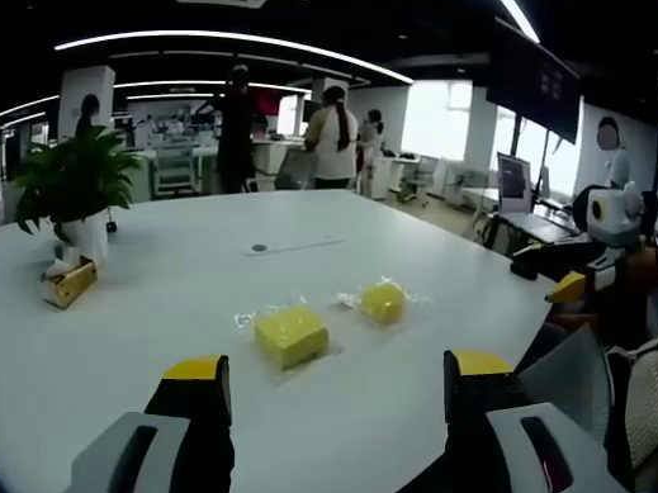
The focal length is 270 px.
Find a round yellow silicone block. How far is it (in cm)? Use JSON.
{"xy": [383, 300], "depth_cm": 44.9}
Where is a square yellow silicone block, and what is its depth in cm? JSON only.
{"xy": [293, 333], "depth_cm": 34.7}
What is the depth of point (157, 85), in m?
4.339
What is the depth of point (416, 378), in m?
0.329
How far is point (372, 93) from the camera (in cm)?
625.7
